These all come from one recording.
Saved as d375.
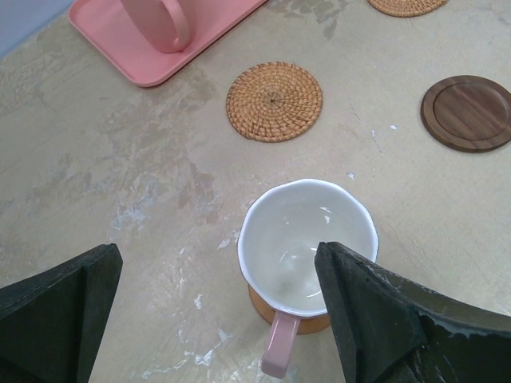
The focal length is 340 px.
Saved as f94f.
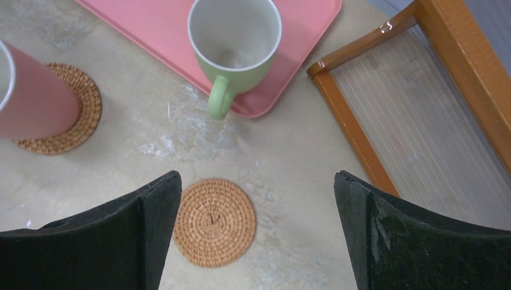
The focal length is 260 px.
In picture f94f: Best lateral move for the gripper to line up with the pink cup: left.
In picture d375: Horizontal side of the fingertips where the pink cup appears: left
